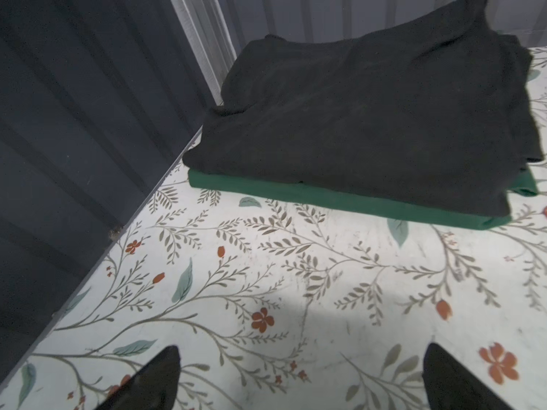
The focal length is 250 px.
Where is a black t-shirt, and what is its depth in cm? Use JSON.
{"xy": [367, 124], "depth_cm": 17.8}
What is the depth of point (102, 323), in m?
0.17
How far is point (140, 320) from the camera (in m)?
0.17
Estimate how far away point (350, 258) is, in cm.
16.9
